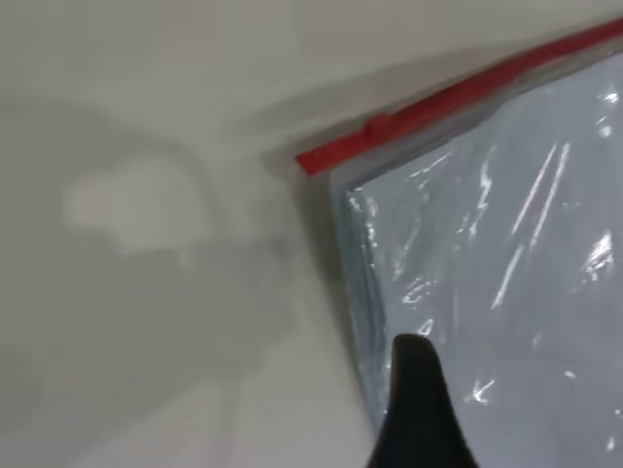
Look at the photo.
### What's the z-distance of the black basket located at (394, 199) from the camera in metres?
No black basket visible

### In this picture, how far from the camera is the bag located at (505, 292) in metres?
0.293

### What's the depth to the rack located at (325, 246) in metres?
Rack not found

